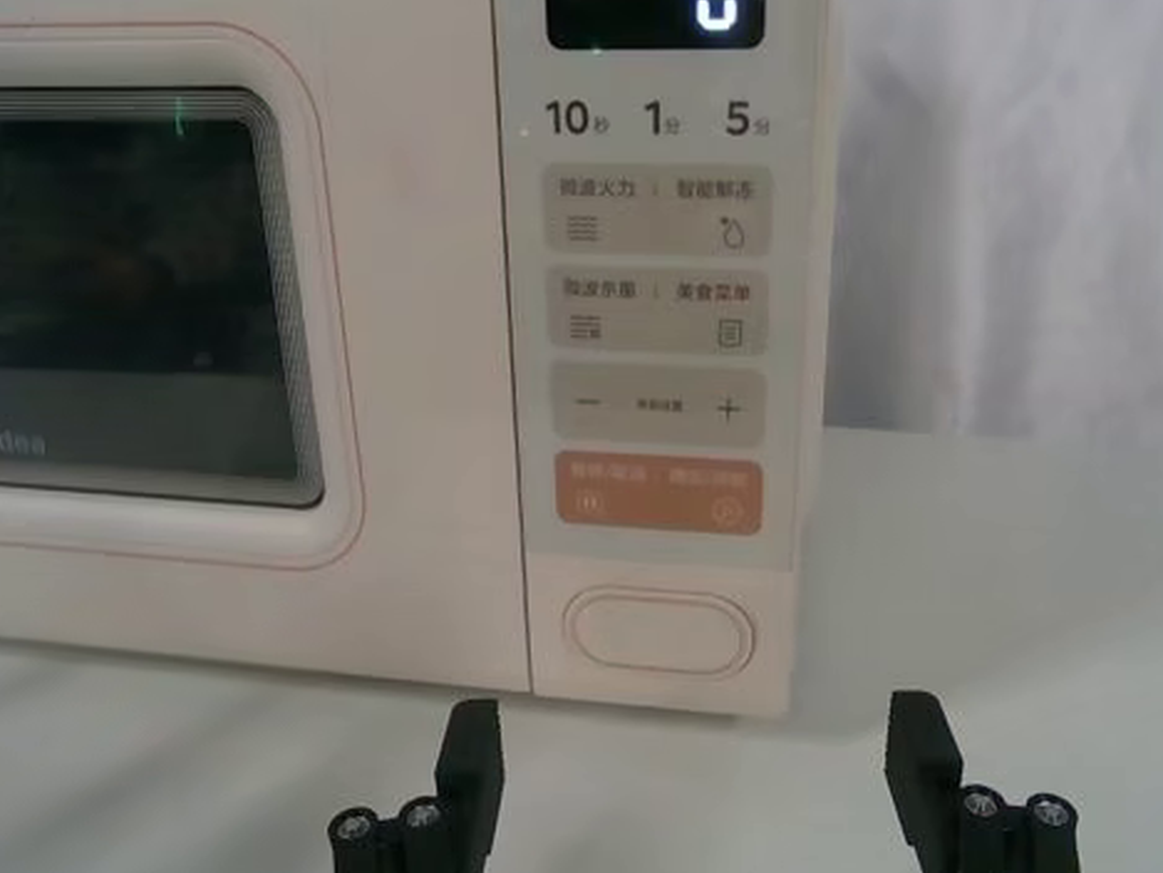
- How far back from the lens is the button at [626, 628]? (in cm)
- 29.3 cm.
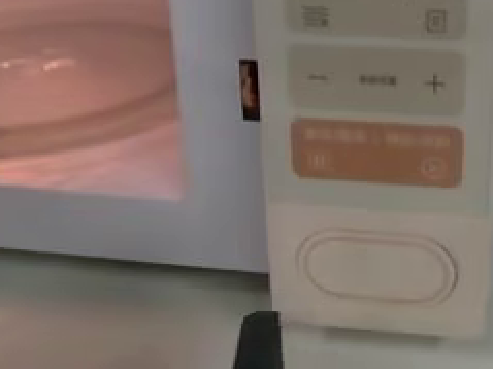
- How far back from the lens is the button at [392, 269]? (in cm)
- 29.1 cm.
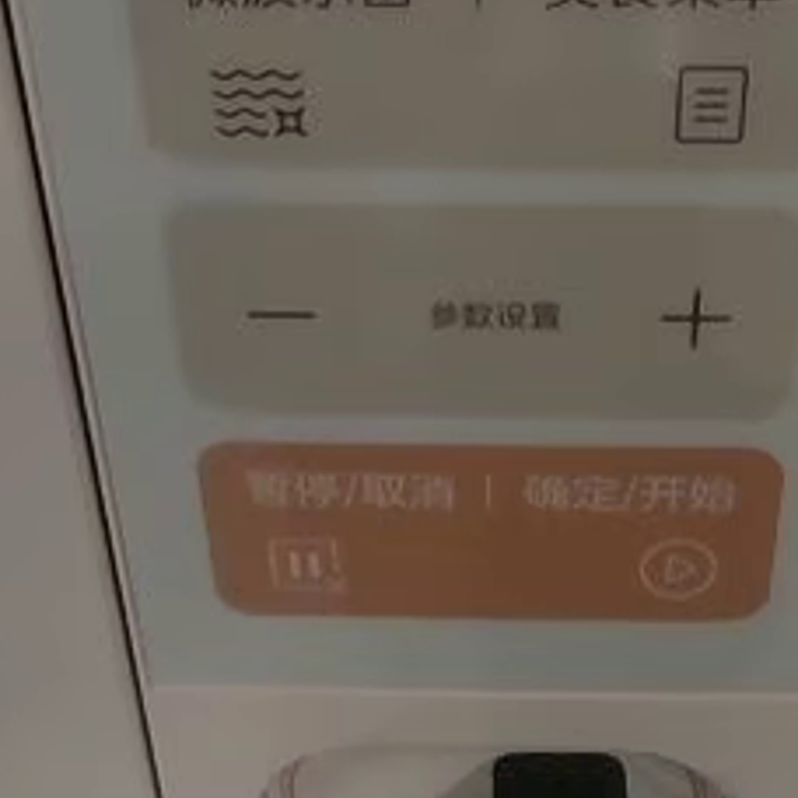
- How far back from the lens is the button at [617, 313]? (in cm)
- 12.8 cm.
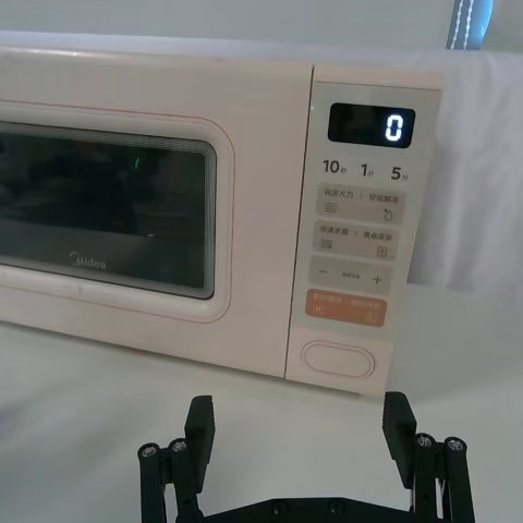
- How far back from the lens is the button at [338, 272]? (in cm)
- 30.9 cm.
